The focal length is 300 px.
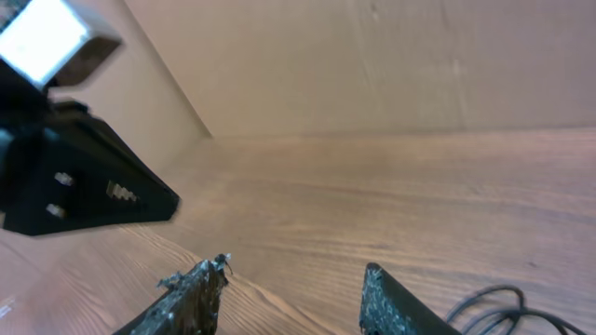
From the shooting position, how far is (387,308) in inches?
2.79

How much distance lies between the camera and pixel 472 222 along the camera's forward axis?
368 millimetres

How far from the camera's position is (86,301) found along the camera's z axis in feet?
2.018

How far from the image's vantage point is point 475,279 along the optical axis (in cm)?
31.6

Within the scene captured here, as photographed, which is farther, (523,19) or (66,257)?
(66,257)

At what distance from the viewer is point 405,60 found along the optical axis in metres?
0.492

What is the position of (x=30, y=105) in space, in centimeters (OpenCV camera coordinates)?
(-14.8, -3.4, 16.7)

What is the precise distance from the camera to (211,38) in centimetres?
73.6

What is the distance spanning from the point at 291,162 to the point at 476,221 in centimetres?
39.9

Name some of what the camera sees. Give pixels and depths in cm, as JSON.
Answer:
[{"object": "tan wall", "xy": [373, 56], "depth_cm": 52.1}]

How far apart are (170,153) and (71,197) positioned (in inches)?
36.65

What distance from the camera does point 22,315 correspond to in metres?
0.690

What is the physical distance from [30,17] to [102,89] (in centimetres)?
87.5

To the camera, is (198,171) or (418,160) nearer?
(418,160)

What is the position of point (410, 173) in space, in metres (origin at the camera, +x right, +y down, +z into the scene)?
(0.184, 0.012, 0.484)

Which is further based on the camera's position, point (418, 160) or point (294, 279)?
point (418, 160)

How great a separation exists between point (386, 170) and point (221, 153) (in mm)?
557

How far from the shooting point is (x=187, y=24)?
0.757 meters
